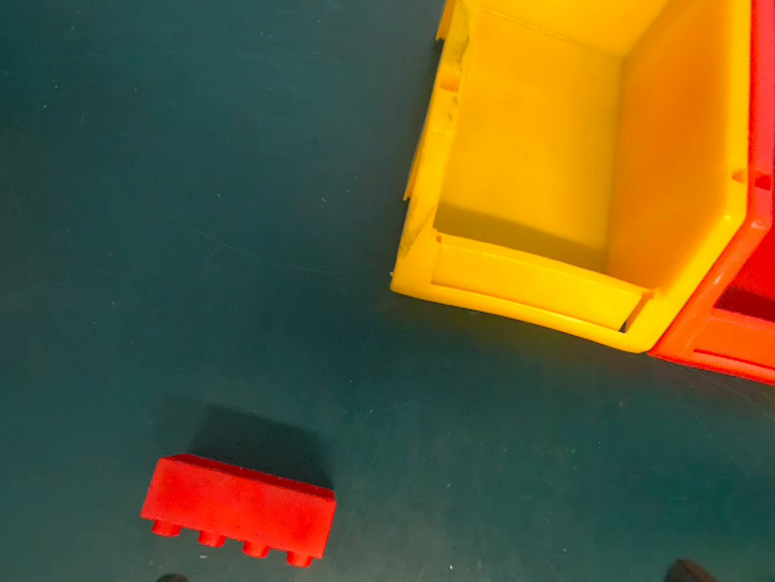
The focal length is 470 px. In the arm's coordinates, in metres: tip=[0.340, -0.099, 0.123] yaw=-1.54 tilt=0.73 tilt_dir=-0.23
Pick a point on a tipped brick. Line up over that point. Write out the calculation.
Tipped brick: pixel (237, 506)
Going straight down, the gripper lands at: (366, 485)
Offset right in the picture: about -0.048 m
Offset up in the picture: about -0.003 m
Picture right, in the arm's axes = (cos(yaw), sin(yaw)) = (cos(-1.54), sin(-1.54)) = (0.031, -1.000)
Picture up, in the arm's axes = (-sin(yaw), cos(yaw)) = (1.000, 0.031)
Move = offset right * picture right + offset up * picture up = -0.048 * (0.031, -1.000) + (-0.003) * (1.000, 0.031) = (-0.004, 0.048) m
Target = tip + move = (0.340, -0.099) + (-0.004, 0.048) = (0.336, -0.051) m
Distance to move = sqrt((-0.004)^2 + 0.048^2) = 0.048 m
Lined up already (within 0.02 m)? 0.048 >= 0.02, so no
